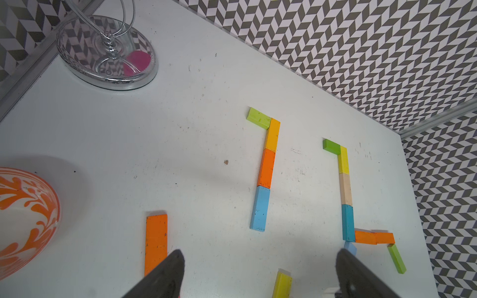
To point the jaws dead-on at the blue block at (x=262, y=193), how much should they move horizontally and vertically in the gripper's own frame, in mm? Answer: 25 to the right; 140 down
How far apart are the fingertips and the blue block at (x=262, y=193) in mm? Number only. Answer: 270
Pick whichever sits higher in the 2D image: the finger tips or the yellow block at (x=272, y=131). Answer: the yellow block at (x=272, y=131)
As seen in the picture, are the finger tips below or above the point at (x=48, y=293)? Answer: above
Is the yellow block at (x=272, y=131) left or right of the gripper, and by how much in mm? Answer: 56 to the right
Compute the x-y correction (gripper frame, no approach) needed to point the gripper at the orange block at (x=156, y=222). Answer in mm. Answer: 153 to the left; 122 down
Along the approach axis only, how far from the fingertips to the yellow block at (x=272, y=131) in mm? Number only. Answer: 353
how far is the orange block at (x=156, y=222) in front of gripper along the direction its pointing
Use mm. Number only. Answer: 134
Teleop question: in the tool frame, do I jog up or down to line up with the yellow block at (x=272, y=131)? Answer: down
